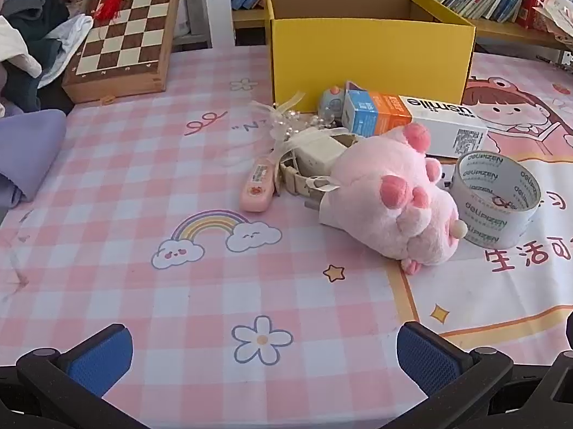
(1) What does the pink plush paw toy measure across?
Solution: Around 7.6 cm
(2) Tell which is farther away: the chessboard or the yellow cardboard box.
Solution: The chessboard
